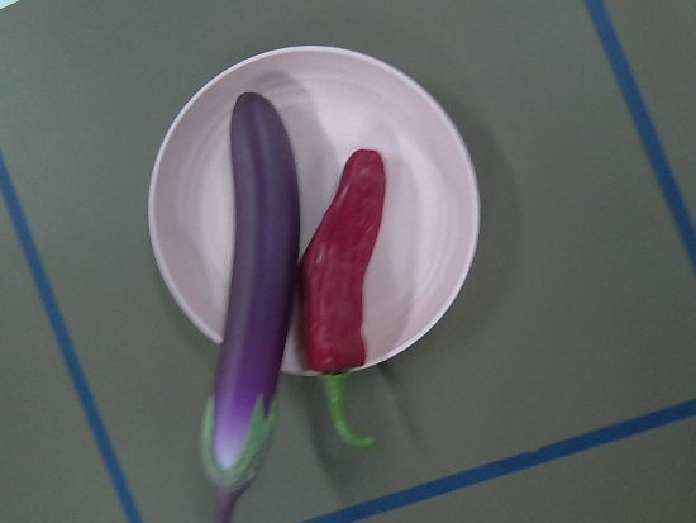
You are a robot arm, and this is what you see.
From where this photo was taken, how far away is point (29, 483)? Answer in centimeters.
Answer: That's 41.3 cm.
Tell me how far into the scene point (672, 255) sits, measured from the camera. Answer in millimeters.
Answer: Point (672, 255) sits about 358 mm away.
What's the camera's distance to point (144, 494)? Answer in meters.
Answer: Looks like 0.404 m.
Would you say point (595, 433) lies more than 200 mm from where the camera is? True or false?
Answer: True.
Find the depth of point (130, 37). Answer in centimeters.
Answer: 39.4 cm from the camera.
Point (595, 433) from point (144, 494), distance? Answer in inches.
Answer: That's roughly 11.8 in.
